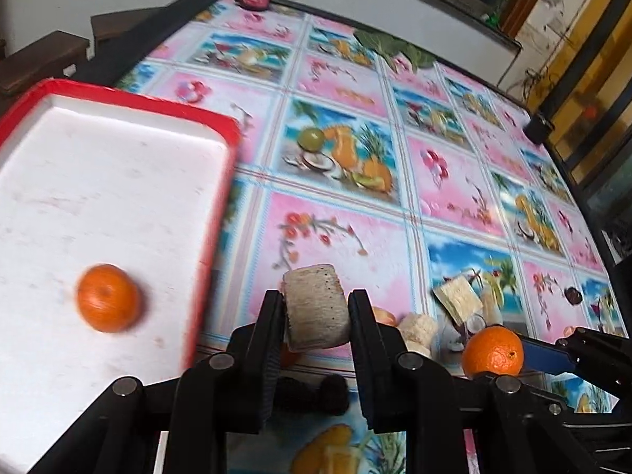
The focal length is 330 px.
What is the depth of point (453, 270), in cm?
27.7
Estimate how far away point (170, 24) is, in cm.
41.3
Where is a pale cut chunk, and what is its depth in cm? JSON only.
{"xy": [318, 311], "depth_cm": 10.9}
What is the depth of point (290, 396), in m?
0.162
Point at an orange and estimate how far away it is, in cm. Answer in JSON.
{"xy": [107, 292], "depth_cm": 13.6}
